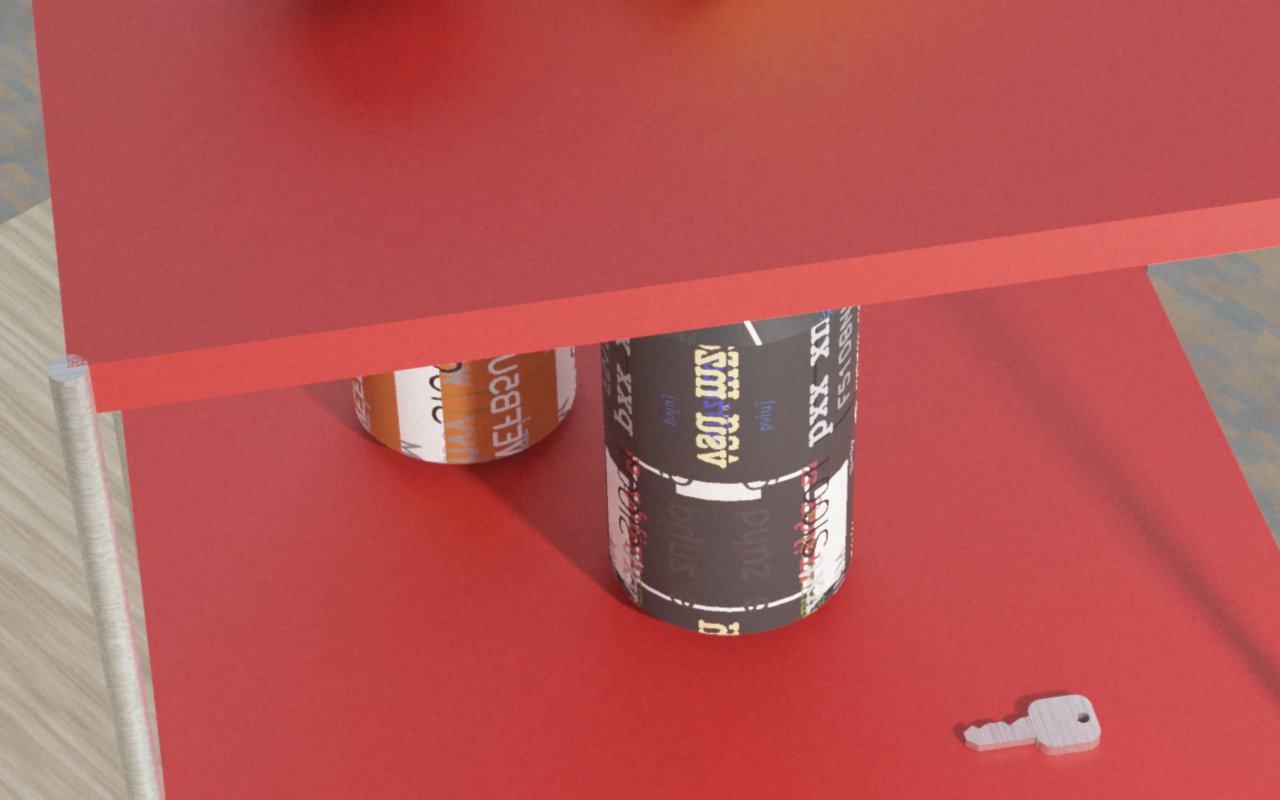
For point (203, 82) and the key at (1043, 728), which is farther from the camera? key at (1043, 728)
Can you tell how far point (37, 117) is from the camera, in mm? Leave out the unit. 2741
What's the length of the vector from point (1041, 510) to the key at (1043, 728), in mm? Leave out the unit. 94
